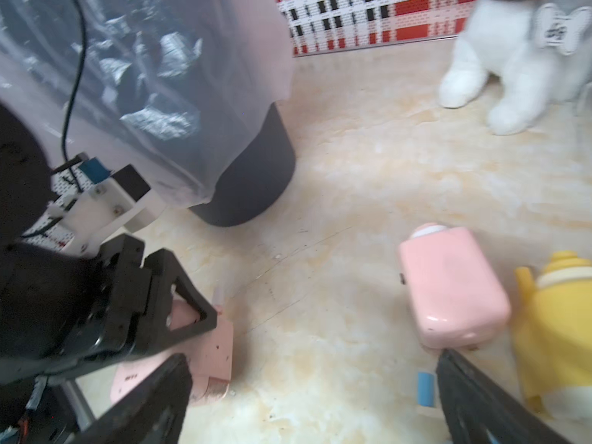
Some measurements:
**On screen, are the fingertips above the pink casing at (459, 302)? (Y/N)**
N

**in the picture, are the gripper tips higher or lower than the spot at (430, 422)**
higher

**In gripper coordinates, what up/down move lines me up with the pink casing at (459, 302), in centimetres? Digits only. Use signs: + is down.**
3

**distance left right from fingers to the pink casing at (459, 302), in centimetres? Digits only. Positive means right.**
9

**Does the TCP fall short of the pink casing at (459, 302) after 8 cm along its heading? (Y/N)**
N

